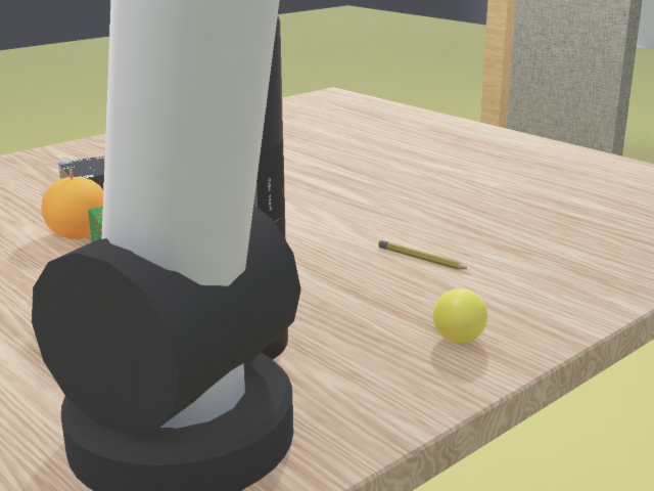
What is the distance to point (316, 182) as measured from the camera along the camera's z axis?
3.277ft

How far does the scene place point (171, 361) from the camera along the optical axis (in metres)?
0.441

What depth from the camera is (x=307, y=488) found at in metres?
0.501

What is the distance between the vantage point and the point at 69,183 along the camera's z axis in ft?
2.707

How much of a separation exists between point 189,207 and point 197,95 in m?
0.058

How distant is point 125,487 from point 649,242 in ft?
1.824

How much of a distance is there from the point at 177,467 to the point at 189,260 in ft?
0.368

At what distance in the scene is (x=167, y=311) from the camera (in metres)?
0.440

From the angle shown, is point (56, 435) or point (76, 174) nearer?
point (56, 435)

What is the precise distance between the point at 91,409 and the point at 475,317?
0.916 feet

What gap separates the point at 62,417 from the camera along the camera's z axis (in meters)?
0.511

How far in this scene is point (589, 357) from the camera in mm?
650

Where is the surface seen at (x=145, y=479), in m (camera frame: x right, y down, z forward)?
(-0.097, 0.125, 0.475)

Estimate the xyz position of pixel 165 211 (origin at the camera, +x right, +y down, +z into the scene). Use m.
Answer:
(-0.080, -0.017, 0.439)

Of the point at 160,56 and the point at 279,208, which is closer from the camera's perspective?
the point at 160,56

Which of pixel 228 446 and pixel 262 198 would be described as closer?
pixel 228 446

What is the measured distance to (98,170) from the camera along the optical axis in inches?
37.55
